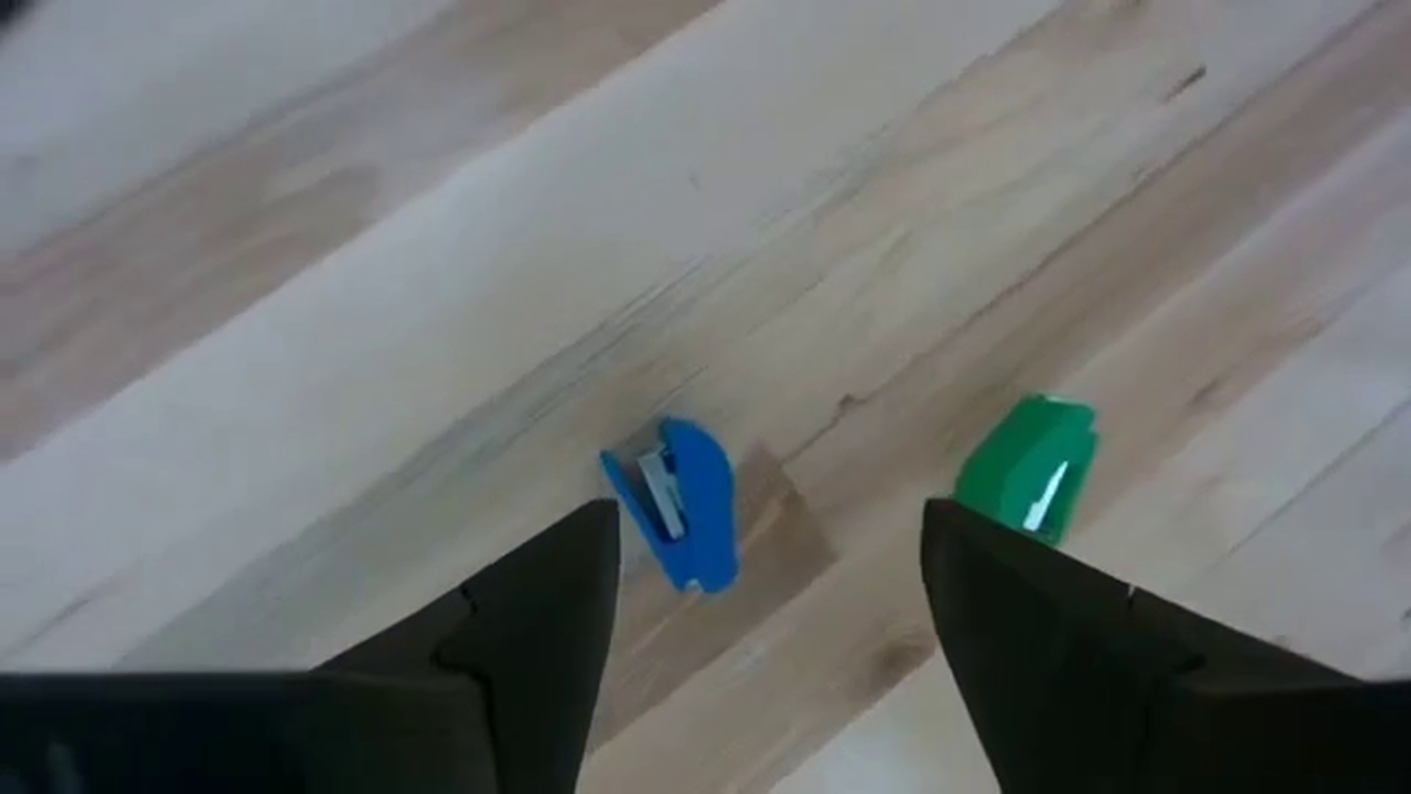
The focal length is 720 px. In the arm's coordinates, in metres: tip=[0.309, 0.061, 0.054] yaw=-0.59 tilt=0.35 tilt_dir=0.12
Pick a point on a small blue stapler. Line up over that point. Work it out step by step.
Small blue stapler: pixel (677, 488)
Going straight down, the gripper lands at: (697, 465)
Error right in the picture: about -0.003 m
Error up in the picture: about -0.006 m
Picture right, in the arm's axes = (cos(yaw), sin(yaw)) = (cos(-0.59), sin(-0.59)) = (0.831, -0.556)
Picture up, in the arm's axes = (-sin(yaw), cos(yaw)) = (0.556, 0.831)
Move = error right * picture right + error up * picture up = -0.003 * (0.831, -0.556) + (-0.006) * (0.556, 0.831) = (-0.006, -0.003) m
Target = tip + move = (0.309, 0.061) + (-0.006, -0.003) = (0.303, 0.058) m
Distance to move = sqrt((-0.006)^2 + (-0.003)^2) = 0.007 m
Lined up to begin with (within 0.02 m)? 0.007 < 0.02, so yes
